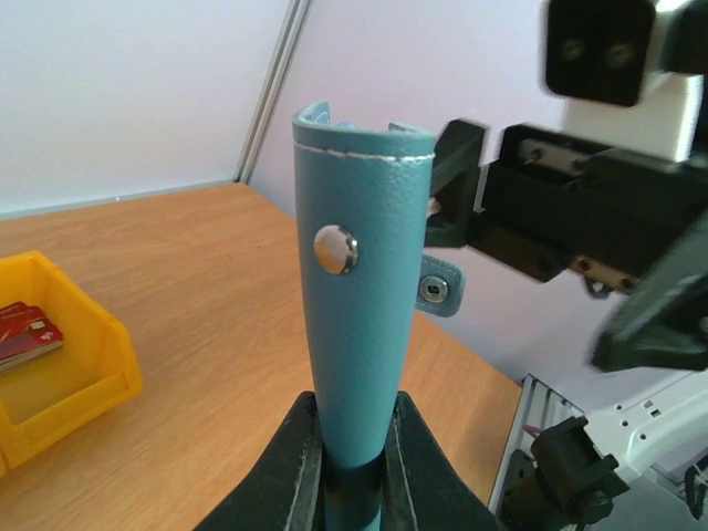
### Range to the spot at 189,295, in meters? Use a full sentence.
The range from the camera to the spot at 189,295 is 0.600 m.

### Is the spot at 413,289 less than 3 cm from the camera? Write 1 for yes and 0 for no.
0

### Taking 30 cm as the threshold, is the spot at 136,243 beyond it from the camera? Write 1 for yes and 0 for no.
1

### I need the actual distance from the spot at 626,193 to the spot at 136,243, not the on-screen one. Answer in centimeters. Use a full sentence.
The vector from the spot at 626,193 to the spot at 136,243 has a length of 63.7 cm.

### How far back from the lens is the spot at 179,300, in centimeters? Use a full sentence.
The spot at 179,300 sits 58.7 cm from the camera.

